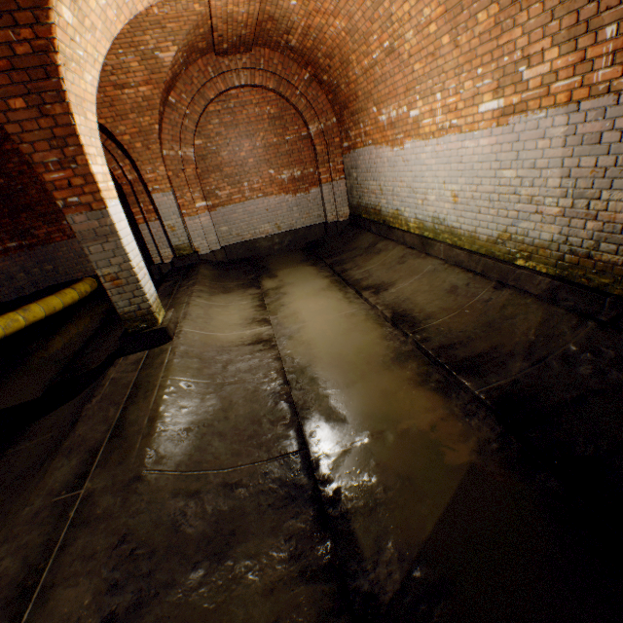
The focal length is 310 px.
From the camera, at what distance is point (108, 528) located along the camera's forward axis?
6.63 ft

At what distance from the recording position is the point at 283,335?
4863 mm

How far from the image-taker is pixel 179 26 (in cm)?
535

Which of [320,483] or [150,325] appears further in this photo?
[150,325]

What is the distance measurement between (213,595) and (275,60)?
9289 millimetres

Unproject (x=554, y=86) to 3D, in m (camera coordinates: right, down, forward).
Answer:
(2.25, -2.09, 2.89)

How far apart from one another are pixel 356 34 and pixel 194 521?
6869 millimetres

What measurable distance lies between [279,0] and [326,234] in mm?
5164

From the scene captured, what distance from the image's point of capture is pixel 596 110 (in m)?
2.64

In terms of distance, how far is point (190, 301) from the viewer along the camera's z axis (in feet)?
18.5

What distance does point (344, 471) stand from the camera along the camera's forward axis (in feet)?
8.52

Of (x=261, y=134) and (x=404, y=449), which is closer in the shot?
(x=404, y=449)

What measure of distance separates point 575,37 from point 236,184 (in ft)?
24.2

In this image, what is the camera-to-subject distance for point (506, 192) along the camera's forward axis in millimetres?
3744

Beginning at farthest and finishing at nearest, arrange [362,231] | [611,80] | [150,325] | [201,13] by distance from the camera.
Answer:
[362,231], [201,13], [150,325], [611,80]

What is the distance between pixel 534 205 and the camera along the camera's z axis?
3439 millimetres

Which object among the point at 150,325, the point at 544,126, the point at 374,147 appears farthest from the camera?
the point at 374,147

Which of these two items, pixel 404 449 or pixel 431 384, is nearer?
pixel 404 449

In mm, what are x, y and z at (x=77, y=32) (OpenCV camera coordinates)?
(-2294, -2733, 3053)

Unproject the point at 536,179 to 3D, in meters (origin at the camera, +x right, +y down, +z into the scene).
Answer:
(2.41, -1.41, 3.33)

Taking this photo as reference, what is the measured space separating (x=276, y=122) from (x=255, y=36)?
1837 millimetres

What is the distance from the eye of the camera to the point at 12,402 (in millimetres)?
4578

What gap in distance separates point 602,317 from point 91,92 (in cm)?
590
